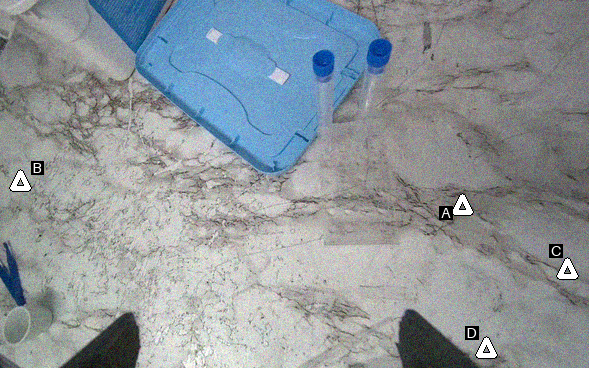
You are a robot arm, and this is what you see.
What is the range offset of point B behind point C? 11.3 cm
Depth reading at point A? 31.1 cm
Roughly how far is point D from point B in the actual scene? 68.9 cm
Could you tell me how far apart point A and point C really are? 10.0 cm
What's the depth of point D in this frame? 27.8 cm
